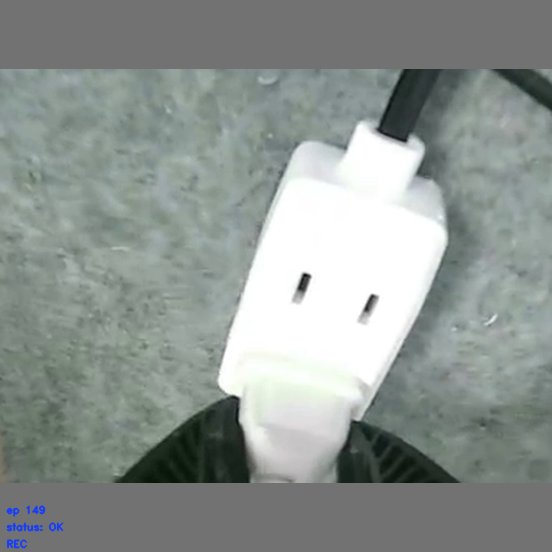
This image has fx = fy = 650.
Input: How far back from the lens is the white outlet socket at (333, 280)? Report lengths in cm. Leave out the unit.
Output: 10.6
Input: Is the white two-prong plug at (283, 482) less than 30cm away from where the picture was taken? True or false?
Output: True
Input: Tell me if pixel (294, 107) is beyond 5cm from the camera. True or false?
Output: True
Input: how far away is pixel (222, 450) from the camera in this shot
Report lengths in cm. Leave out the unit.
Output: 10.9
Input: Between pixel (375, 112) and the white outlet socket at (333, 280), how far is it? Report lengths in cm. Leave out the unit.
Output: 2.7
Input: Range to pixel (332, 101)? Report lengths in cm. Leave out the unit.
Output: 10.3
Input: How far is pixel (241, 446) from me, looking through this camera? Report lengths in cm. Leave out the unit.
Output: 11.3
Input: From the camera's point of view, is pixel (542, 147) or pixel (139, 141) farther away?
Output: pixel (139, 141)
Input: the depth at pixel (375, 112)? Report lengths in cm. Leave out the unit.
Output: 10.1
